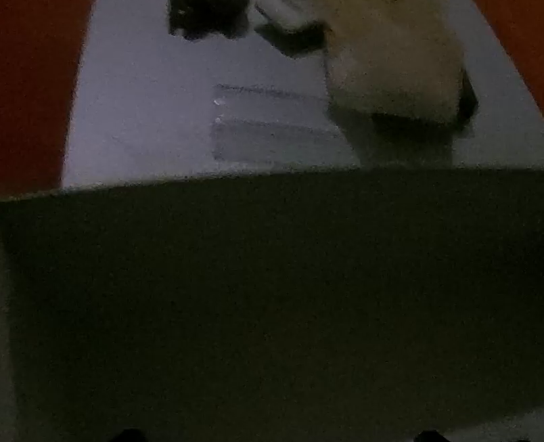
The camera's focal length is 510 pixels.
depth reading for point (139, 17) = 367 mm
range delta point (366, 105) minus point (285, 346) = 47 mm
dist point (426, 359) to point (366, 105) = 159 mm
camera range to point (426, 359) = 270 mm
